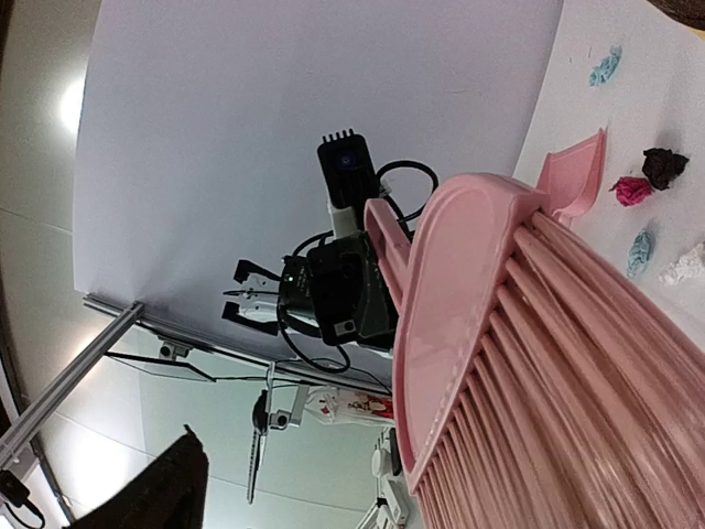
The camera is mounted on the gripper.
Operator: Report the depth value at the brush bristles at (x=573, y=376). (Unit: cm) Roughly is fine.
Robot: ~5 centimeters.
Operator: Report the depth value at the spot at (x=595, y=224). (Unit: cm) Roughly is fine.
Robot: ~41 centimeters.
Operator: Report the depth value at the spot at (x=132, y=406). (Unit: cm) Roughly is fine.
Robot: ~140 centimeters.
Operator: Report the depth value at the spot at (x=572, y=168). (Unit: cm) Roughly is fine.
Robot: ~48 centimeters.
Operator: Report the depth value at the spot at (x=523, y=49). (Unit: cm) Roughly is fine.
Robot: ~62 centimeters.
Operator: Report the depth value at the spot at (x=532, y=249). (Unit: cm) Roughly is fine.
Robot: ~6 centimeters.
